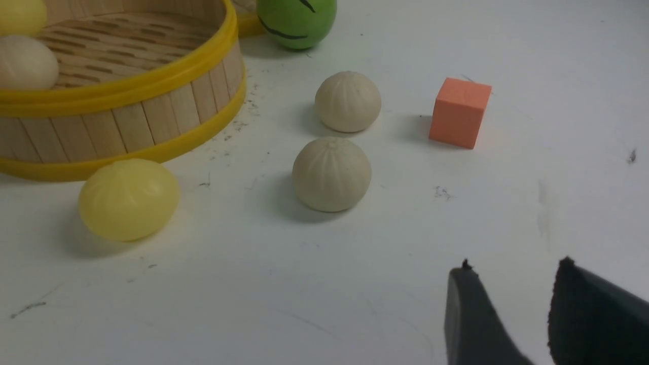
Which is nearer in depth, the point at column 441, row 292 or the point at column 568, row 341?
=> point at column 568, row 341
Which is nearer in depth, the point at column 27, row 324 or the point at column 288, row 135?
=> point at column 27, row 324
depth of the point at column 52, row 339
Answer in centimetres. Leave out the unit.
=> 22.9
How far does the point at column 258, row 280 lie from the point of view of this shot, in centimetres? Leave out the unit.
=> 25.4
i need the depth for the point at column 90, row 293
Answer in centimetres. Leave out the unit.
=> 24.9
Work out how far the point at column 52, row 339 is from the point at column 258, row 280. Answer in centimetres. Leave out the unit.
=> 10.4
